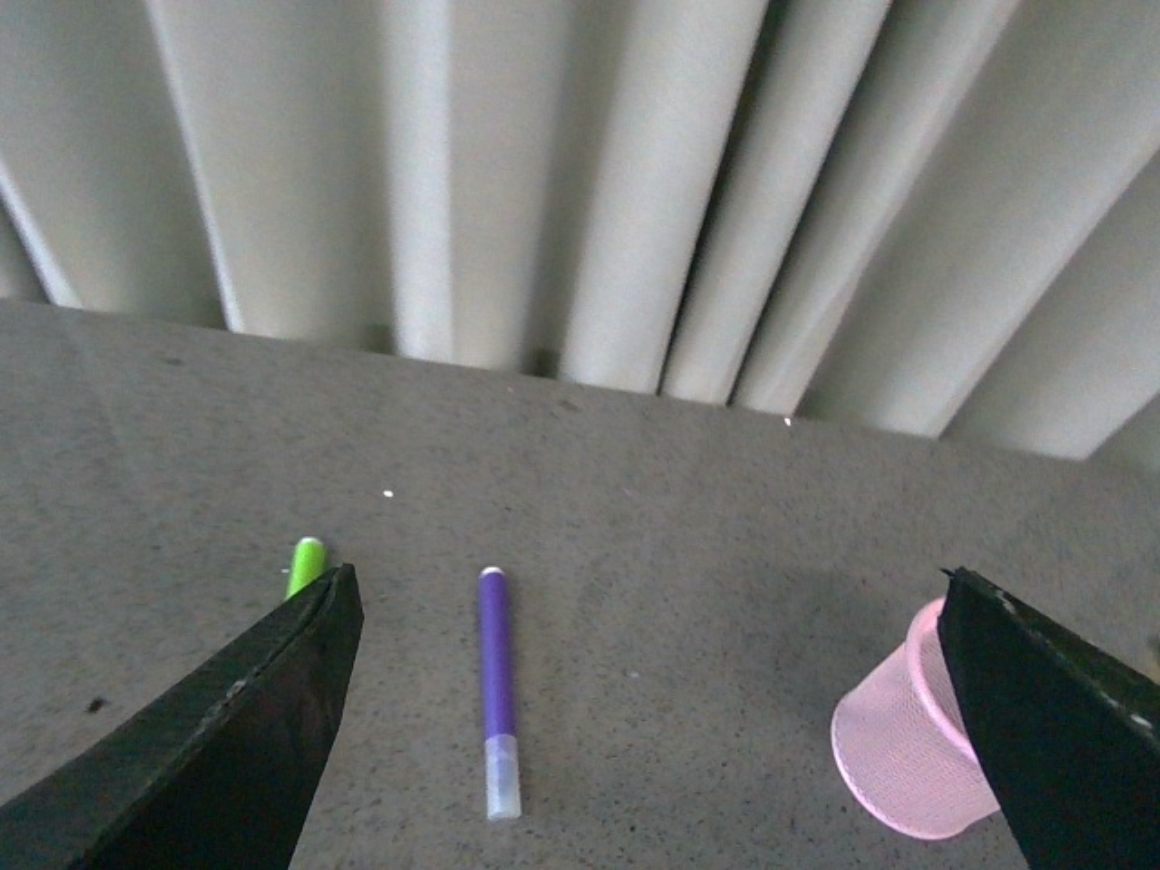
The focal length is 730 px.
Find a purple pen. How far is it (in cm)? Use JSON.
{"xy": [501, 756], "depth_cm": 34.4}
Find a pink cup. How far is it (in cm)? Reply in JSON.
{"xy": [879, 734], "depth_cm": 34.3}
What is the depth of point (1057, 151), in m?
0.428
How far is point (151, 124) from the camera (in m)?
0.463
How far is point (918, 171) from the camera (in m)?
0.417
